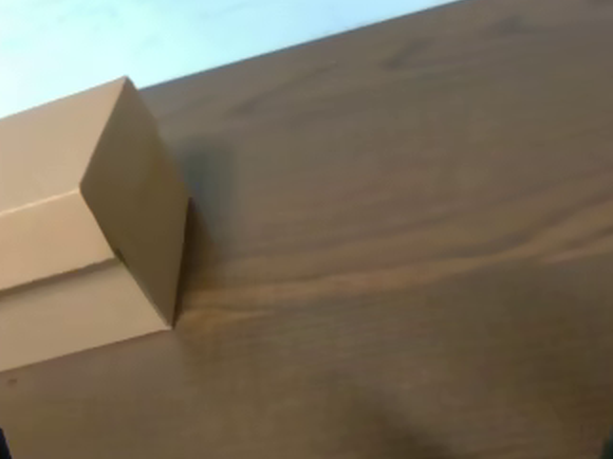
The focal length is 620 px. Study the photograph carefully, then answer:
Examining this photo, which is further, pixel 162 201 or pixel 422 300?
pixel 162 201

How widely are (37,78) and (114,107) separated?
0.345m

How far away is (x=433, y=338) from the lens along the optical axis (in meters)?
0.294

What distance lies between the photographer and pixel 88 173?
29.7 centimetres

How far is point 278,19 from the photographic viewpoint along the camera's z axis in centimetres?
59.7

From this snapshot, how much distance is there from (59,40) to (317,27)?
0.258m

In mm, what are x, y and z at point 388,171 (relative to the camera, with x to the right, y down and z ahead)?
(53, -38, 407)

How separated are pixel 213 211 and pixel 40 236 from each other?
0.500ft

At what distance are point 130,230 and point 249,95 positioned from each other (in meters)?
0.260

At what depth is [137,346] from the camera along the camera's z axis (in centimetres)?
35.1

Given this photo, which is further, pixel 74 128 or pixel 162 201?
pixel 162 201

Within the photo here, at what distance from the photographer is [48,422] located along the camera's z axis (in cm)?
32.6

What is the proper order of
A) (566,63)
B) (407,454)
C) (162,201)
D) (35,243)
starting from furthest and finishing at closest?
(566,63)
(162,201)
(35,243)
(407,454)

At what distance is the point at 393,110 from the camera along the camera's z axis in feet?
1.520

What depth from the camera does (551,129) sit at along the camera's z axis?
15.31 inches

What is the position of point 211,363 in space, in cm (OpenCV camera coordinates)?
(-5.0, 7.1, 32.4)

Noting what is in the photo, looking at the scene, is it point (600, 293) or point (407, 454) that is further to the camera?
point (600, 293)

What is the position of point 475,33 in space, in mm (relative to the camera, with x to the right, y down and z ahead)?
(140, -163, 518)

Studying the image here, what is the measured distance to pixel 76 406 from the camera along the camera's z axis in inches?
12.94

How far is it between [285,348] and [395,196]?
4.93 inches

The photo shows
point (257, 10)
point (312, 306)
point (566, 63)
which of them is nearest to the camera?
point (312, 306)

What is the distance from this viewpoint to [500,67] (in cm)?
46.5

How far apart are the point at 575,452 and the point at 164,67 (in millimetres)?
531
